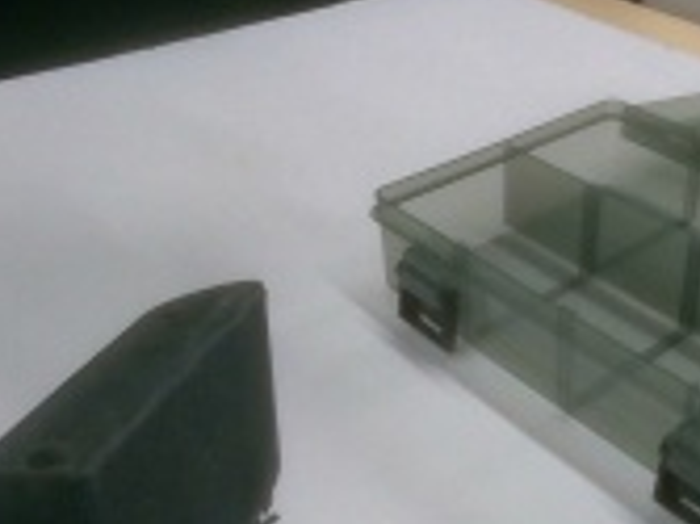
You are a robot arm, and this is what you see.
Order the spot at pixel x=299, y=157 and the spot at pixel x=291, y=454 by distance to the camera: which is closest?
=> spot at pixel x=291, y=454
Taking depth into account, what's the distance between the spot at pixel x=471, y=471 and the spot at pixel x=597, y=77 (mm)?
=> 315
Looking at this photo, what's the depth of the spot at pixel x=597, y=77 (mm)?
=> 512
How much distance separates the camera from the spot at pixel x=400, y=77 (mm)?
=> 529
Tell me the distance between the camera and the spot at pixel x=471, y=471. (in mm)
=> 268
